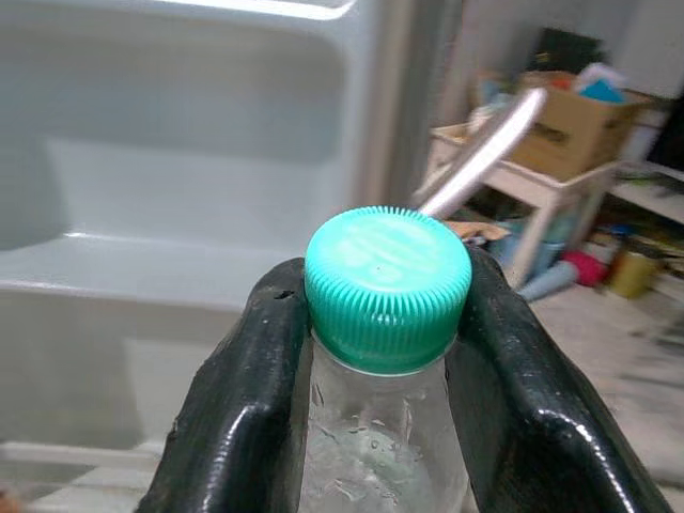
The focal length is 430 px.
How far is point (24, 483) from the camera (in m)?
0.471
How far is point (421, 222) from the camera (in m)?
0.088
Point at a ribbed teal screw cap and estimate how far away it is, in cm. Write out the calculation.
Position in the image: (388, 273)
Edge pixels: (306, 290), (467, 290)
Apparent size = 467 - 306 = 161 px
Real size ≈ 2.9 cm
Distance from the camera = focal length × real size / apparent size = 430 × 2.9 / 161 = 7.7 cm
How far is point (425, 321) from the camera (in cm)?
7.2
